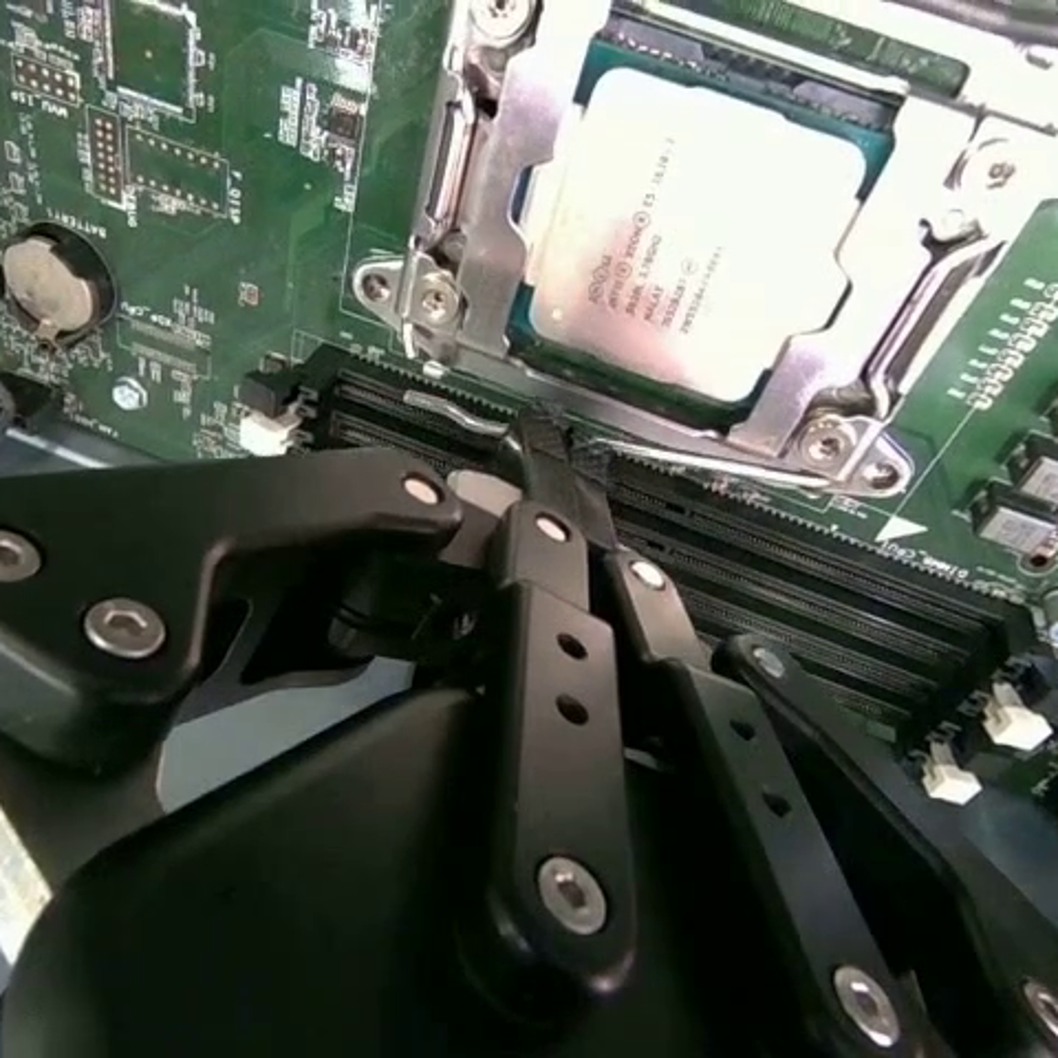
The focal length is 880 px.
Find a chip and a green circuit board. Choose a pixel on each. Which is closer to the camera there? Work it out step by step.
Chip: pixel (699, 219), depth ≈ 12.5 cm
Green circuit board: pixel (230, 144), depth ≈ 14.9 cm
Comparison: 12.5 < 14.9
Answer: chip
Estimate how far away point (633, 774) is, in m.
0.092
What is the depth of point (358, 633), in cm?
11.1
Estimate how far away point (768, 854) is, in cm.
7.6
